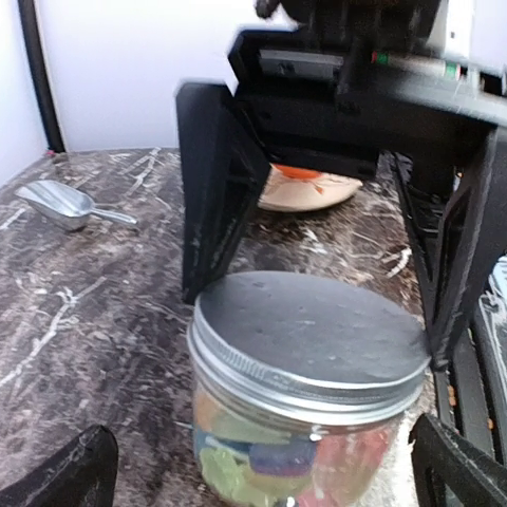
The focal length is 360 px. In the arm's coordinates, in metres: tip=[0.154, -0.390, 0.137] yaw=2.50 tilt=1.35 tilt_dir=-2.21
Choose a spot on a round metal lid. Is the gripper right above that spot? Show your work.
Round metal lid: at (313, 349)
Spot straight below the gripper: (265, 447)
Offset right in the image ~ 0.014 m
Offset up in the image ~ 0.022 m
Image right, in the arm's axes = (cos(yaw), sin(yaw)) = (cos(2.50), sin(2.50)) = (-0.801, 0.598)
Image up, in the arm's axes = (-sin(yaw), cos(yaw)) = (-0.598, -0.801)
Move = offset right * image right + offset up * image up = 0.014 * (-0.801, 0.598) + 0.022 * (-0.598, -0.801) = (-0.024, -0.009) m
Goal = tip + move = (0.154, -0.390) + (-0.024, -0.009) = (0.130, -0.399) m
Distance to move = sqrt((-0.024)**2 + (-0.009)**2) = 0.026 m
Lined up (within 0.02 m)? 0.026 >= 0.02, so no
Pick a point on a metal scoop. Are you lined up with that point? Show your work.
Metal scoop: at (61, 203)
Spot straight below the gripper: (265, 447)
Offset right in the image ~ -0.248 m
Offset up in the image ~ 0.322 m
Image right, in the arm's axes = (cos(yaw), sin(yaw)) = (cos(2.50), sin(2.50)) = (-0.801, 0.598)
Image up, in the arm's axes = (-sin(yaw), cos(yaw)) = (-0.598, -0.801)
Move = offset right * image right + offset up * image up = -0.248 * (-0.801, 0.598) + 0.322 * (-0.598, -0.801) = (0.006, -0.406) m
Goal = tip + move = (0.154, -0.390) + (0.006, -0.406) = (0.160, -0.796) m
Distance to move = sqrt(0.006**2 + (-0.406)**2) = 0.406 m
Lined up (within 0.02 m)? 0.406 >= 0.02, so no
